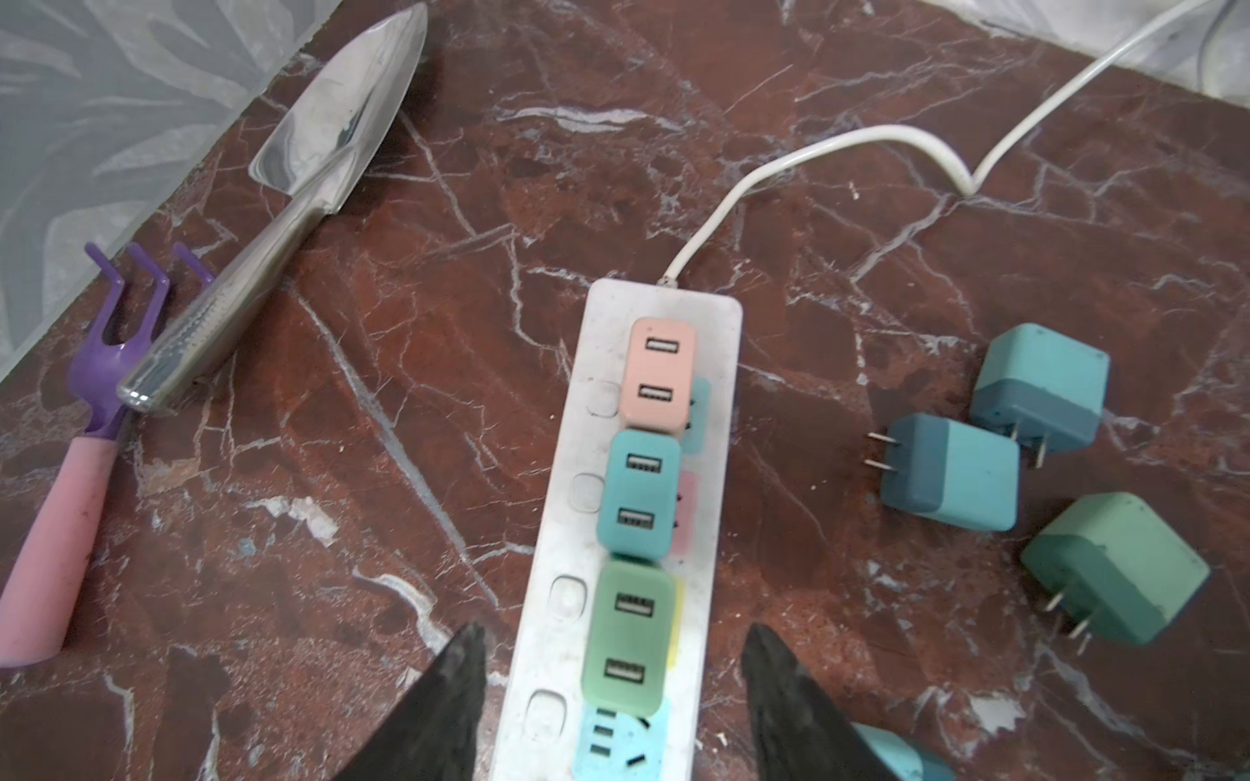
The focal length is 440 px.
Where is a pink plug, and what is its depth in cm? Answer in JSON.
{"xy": [659, 376], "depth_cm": 16.4}
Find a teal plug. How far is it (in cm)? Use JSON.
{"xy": [640, 493], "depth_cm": 15.4}
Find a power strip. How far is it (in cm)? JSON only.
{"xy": [562, 539], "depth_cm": 19.5}
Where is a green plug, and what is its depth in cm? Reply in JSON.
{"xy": [627, 640], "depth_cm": 14.2}
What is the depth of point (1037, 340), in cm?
21.1
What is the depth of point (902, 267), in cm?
25.3
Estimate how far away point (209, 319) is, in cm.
23.7
